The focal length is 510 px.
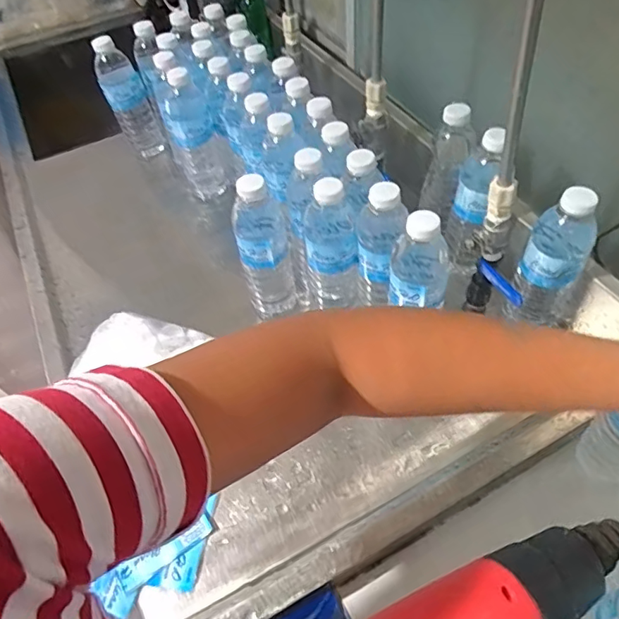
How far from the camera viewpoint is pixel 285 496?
1.749ft

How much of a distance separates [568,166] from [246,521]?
572mm

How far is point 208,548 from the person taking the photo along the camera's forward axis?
1.672 ft

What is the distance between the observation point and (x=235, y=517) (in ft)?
1.713

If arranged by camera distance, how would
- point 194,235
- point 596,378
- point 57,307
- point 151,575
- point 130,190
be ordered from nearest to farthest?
point 596,378, point 151,575, point 57,307, point 194,235, point 130,190

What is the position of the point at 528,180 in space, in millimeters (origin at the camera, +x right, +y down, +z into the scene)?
(299, -176, 690)

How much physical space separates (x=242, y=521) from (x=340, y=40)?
37.55 inches

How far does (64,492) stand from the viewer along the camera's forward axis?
0.203m

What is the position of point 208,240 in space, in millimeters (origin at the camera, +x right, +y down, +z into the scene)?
(-171, -116, 855)

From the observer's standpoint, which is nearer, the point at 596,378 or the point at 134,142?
the point at 596,378

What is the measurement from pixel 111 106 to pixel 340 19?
0.491 metres

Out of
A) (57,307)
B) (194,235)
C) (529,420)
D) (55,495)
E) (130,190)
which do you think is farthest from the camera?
(130,190)

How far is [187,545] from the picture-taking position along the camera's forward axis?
0.507m

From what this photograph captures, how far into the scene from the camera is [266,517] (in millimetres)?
526

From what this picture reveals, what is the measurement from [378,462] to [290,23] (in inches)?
27.33

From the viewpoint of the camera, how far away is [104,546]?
21.3cm

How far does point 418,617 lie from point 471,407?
0.130 m

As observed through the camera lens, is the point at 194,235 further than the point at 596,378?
Yes

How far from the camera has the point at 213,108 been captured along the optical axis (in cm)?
79.6

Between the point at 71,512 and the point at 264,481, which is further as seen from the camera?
the point at 264,481

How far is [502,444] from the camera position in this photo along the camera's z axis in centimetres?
54.6

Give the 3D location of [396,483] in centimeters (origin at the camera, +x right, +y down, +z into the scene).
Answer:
(9.2, 18.5, 53.7)

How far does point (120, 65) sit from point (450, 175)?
620 mm
